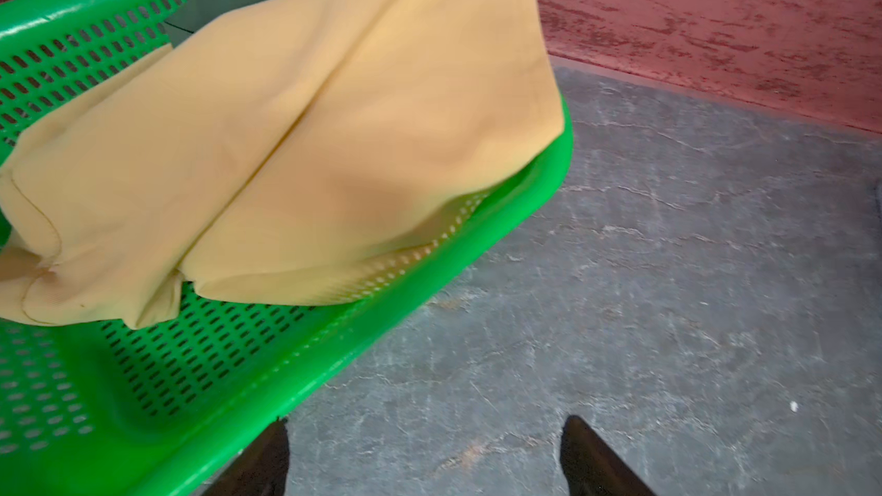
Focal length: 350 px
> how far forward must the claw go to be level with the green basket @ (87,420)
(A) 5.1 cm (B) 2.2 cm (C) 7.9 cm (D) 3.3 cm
(C) 7.9 cm
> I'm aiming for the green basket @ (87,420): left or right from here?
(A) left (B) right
(A) left
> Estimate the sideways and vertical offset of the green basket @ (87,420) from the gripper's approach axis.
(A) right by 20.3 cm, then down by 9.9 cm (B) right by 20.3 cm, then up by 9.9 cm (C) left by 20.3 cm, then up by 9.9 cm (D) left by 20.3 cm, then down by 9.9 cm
(D) left by 20.3 cm, then down by 9.9 cm
